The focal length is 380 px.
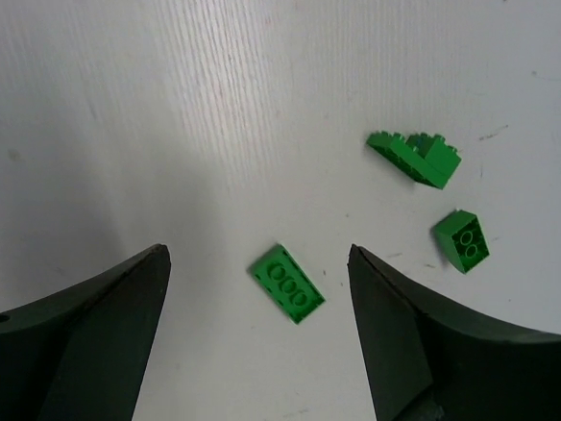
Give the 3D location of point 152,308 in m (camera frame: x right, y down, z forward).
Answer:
(-0.045, 0.034, 0.130)

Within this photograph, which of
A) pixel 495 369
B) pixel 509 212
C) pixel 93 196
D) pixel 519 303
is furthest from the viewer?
pixel 519 303

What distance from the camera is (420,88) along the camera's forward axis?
0.985 ft

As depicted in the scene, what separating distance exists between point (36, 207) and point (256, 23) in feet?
0.599

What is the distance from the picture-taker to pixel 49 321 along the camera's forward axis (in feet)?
0.237

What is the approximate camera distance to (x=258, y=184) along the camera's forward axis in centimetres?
27.6

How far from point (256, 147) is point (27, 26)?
151 mm

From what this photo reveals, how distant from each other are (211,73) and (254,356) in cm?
22.5

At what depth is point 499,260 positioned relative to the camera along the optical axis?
0.386 m

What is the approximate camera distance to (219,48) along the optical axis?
24.2 centimetres

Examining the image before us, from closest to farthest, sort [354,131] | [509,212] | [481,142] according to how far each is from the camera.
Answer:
[354,131]
[481,142]
[509,212]

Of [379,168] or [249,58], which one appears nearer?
[249,58]

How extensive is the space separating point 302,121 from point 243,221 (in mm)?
85

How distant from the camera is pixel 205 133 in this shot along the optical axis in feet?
0.830

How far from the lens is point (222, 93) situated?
0.250 meters

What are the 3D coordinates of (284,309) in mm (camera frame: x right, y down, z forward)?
(3, 78, 297)

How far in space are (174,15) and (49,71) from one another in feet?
0.264

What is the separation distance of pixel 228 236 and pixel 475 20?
0.260m

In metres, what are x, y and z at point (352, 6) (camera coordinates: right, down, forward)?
(0.050, -0.143, 0.263)

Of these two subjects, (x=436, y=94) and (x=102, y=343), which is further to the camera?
(x=436, y=94)

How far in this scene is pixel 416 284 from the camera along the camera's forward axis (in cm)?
10.3

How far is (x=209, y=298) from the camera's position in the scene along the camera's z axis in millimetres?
288

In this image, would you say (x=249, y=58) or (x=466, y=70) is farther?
(x=466, y=70)
